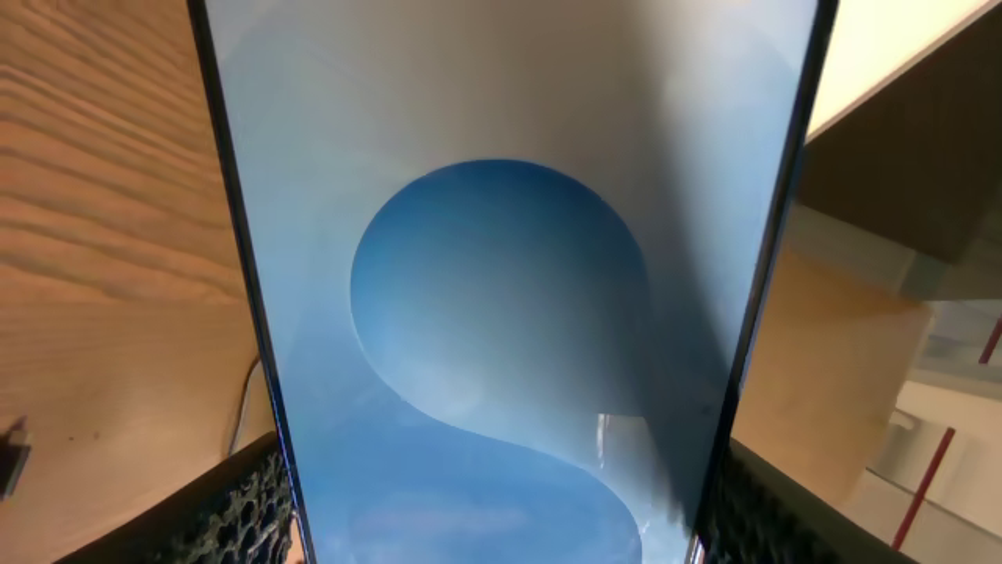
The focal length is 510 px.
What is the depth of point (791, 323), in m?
0.876
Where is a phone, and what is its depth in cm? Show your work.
Pixel: (509, 163)
Edges: (246, 282), (766, 282)
Size in the image = 766 − 246 = 520 px
True size ≈ 7.6 cm
Distance from the camera = focal length × true size ÷ size in the image = 510 × 7.6 ÷ 520 = 7.5 cm
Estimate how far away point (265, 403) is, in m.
0.470
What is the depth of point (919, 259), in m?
0.851
